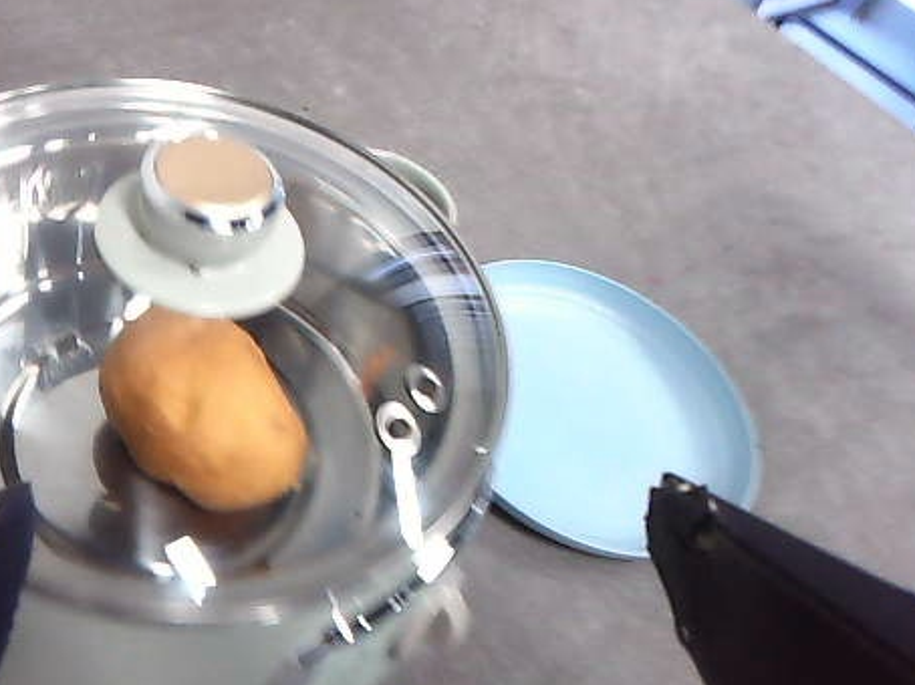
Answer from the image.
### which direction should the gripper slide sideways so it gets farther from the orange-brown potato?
right

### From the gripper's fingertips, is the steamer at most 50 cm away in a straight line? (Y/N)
Y

